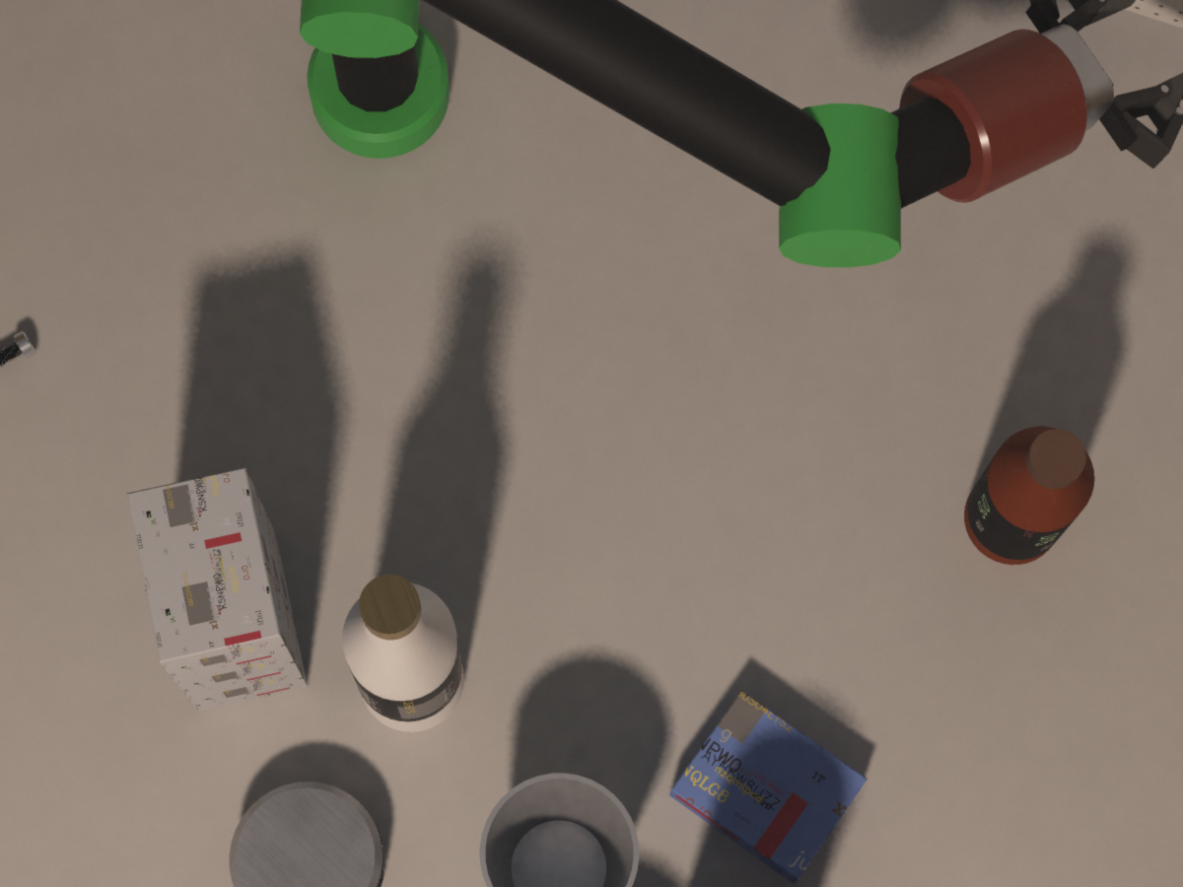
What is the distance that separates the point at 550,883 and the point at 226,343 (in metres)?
0.372

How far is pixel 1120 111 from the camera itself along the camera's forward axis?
1507 millimetres

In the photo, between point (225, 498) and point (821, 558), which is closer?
point (225, 498)

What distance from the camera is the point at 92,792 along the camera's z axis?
1.555 m

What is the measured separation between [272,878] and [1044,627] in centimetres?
46.5

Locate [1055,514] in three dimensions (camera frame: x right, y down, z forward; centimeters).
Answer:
(25.2, 3.9, 148.9)

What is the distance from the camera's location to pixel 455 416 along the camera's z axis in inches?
63.50

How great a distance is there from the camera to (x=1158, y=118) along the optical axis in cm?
152.4

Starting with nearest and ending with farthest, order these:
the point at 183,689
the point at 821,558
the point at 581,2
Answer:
1. the point at 581,2
2. the point at 183,689
3. the point at 821,558

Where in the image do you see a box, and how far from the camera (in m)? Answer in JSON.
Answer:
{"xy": [216, 589], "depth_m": 1.417}

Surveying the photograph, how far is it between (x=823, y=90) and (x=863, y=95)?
2.4 centimetres

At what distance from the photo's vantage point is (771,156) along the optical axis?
140.7 cm

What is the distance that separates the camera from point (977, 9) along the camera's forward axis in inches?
66.20

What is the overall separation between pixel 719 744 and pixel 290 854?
0.247 meters

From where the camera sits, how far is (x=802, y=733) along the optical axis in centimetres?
154.3

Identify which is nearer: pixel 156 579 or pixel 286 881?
pixel 156 579

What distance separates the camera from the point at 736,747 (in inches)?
60.62

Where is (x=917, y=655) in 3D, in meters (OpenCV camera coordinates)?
(0.188, 0.123, 1.582)
